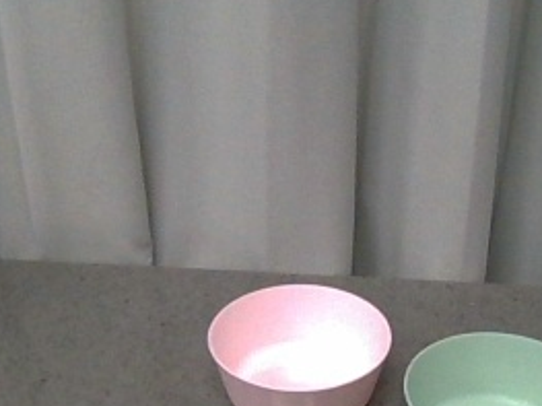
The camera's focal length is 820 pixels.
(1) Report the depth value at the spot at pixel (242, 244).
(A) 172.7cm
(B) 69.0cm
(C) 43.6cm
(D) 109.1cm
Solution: B
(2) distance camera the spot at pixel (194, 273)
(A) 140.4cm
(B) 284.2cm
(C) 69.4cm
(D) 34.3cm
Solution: C
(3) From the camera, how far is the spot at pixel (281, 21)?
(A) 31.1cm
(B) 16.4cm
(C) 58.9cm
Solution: C
